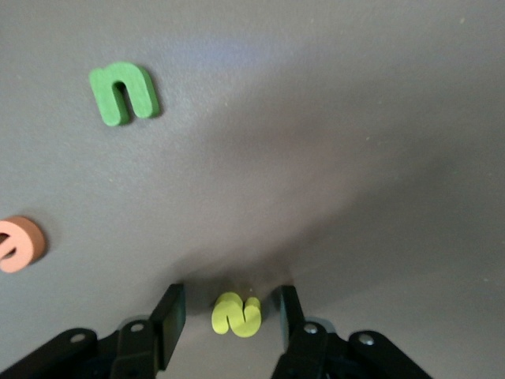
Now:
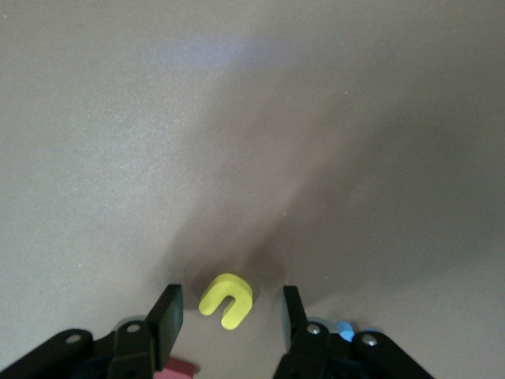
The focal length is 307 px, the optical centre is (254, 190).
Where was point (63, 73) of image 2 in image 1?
[249, 163]
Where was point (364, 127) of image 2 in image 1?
[488, 311]
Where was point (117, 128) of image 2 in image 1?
[275, 229]
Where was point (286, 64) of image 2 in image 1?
[449, 237]
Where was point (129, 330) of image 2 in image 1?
on the gripper
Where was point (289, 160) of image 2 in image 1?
[411, 312]
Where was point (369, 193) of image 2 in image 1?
[464, 362]
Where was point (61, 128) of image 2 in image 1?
[222, 208]
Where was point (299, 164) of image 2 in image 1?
[417, 318]
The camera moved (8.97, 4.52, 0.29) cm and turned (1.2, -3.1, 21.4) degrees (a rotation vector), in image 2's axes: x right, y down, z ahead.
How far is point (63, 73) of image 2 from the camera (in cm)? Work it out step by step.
In image 1: (249, 163)
Lens distortion: small
Corrected for the turn = (249, 163) rotated by (-1.2, 3.1, -21.4) degrees = (257, 170)
Parallax in x = 257 - 63 = 194 px
Pixels from centre = 257 - 254 = 3 px
Depth = (focal length · move right - pixels from centre · move ahead) / parallax = (307 · 8.97 - 3 · 0.29) / 194 = (2753.79 - 0.87) / 194 = 2752.92 / 194 = 14.2 cm
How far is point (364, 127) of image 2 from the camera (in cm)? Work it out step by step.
In image 1: (488, 311)
Lens distortion: small
Corrected for the turn = (488, 311) rotated by (-1.2, 3.1, -21.4) degrees = (548, 222)
Parallax in x = 548 - 364 = 184 px
Pixels from centre = 548 - 254 = 294 px
Depth = (focal length · move right - pixels from centre · move ahead) / parallax = (307 · 8.97 - 294 · 0.29) / 184 = (2753.79 - 85.26) / 184 = 2668.53 / 184 = 14.5 cm
